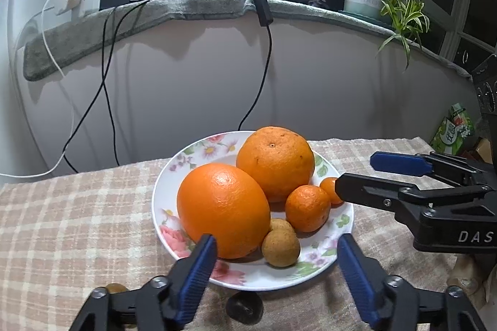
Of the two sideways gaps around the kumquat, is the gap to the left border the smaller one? no
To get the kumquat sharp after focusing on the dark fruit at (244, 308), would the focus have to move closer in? no
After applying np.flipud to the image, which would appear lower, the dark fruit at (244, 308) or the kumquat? the kumquat
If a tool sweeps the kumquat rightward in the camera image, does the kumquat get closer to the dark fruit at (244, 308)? no
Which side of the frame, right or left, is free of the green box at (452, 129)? left
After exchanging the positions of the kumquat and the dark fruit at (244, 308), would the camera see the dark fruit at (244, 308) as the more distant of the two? yes
